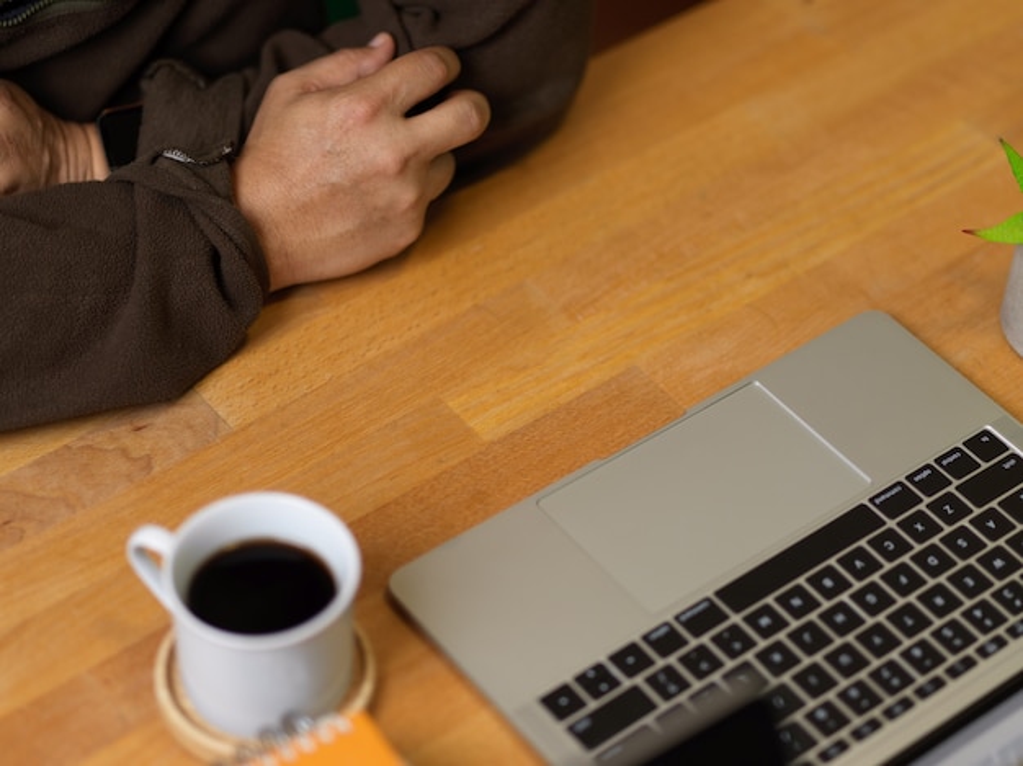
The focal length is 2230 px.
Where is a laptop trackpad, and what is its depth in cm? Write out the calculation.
Position in the image: (703, 497)
Edges: (576, 539), (837, 451)
Size in the image = sqrt((837 - 576)**2 + (539 - 451)**2) = 275 px
Actual size ~ 13.6 cm
Distance from the camera = focal length * actual size / size in the image = 2230 * 13.6 / 275 = 110.3 cm
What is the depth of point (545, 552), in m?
1.071
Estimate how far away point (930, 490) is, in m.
1.102
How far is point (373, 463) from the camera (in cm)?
112.4
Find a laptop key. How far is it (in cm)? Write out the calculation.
Position in the image: (799, 559)
Edges: (724, 603), (875, 513)
Size in the image = sqrt((875 - 724)**2 + (603 - 513)**2) = 176 px
Actual size ~ 8.4 cm
Distance from the camera = focal length * actual size / size in the image = 2230 * 8.4 / 176 = 106.4 cm
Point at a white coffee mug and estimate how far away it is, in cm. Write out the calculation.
Position in the image: (255, 659)
Edges: (219, 502), (288, 714)
Size in the image = sqrt((288 - 219)**2 + (714 - 502)**2) = 223 px
Actual size ~ 9.8 cm
Distance from the camera = focal length * actual size / size in the image = 2230 * 9.8 / 223 = 98.0 cm
